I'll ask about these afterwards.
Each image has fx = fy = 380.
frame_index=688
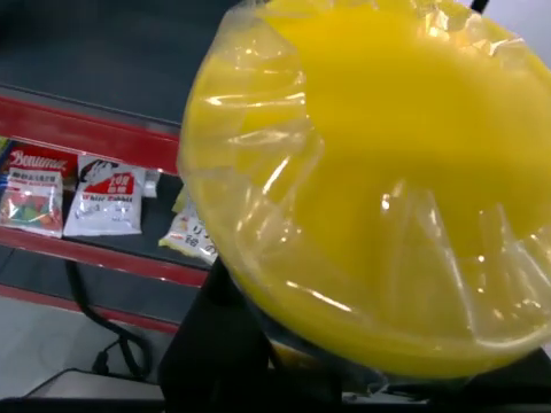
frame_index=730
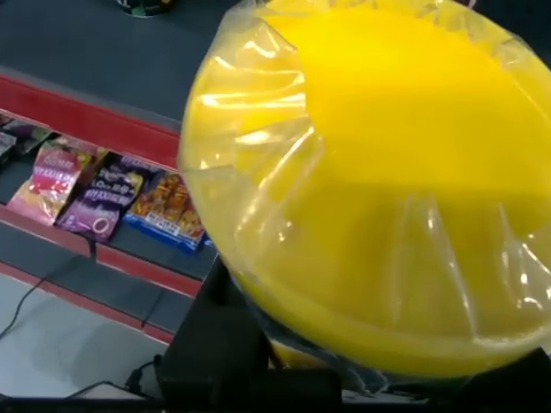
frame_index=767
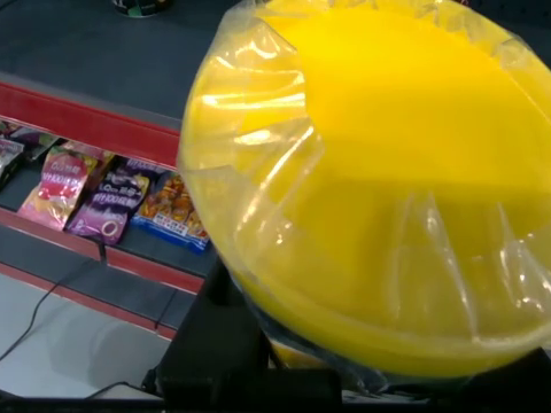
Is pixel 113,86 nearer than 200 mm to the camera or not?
No.
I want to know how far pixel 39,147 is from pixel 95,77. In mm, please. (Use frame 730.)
They're about 609 mm apart.
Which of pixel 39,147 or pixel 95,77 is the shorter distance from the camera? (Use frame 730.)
Pixel 95,77.
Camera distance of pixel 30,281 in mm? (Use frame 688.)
About 1091 mm.
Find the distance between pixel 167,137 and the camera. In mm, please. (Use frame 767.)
It's about 342 mm away.
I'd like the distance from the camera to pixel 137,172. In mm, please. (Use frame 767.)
Roughly 827 mm from the viewpoint.
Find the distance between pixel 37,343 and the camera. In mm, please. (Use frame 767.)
1150 mm, roughly.
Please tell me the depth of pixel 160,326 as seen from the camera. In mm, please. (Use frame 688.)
It's 1069 mm away.
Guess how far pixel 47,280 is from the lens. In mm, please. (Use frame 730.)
It's about 1131 mm away.
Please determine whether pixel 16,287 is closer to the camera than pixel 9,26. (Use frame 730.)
No.
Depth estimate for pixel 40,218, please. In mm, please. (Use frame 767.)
802 mm.
